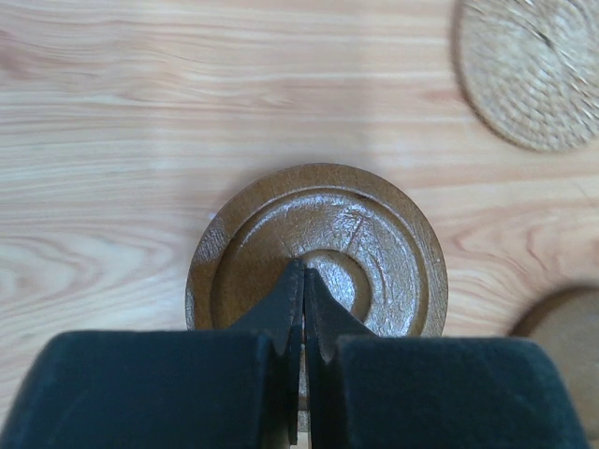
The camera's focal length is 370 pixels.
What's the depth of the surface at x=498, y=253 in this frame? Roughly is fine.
7 inches

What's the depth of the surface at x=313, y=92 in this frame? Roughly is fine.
6 inches

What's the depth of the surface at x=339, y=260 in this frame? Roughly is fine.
6 inches

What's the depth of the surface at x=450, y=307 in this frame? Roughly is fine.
7 inches

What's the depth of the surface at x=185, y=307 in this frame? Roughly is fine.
5 inches

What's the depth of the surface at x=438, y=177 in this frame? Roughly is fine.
7 inches

